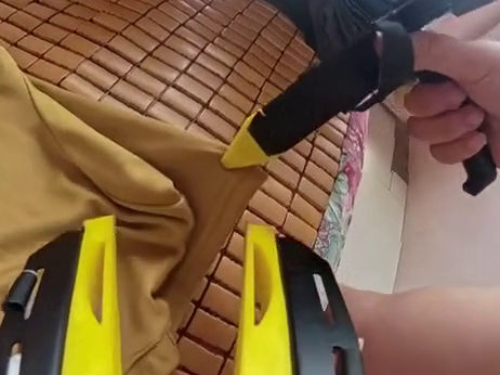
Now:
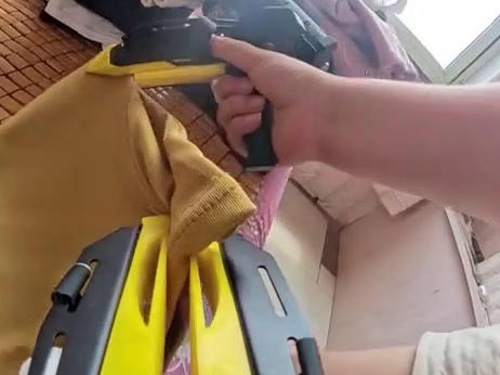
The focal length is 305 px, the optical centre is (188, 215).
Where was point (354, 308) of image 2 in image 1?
[428, 218]
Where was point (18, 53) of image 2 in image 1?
out of view
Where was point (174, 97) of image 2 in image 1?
out of view
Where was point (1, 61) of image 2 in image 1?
out of view
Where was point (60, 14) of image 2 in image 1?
out of view
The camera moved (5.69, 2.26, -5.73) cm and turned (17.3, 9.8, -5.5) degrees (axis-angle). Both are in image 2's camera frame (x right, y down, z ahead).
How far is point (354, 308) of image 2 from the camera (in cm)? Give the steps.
Match in image 1: (428, 218)
Lens distortion: too large to triangulate
Estimated depth ≈ 110.0 cm
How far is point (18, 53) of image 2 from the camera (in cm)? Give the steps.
Match in image 1: out of view, so can't triangulate
Estimated depth ≈ 40.8 cm
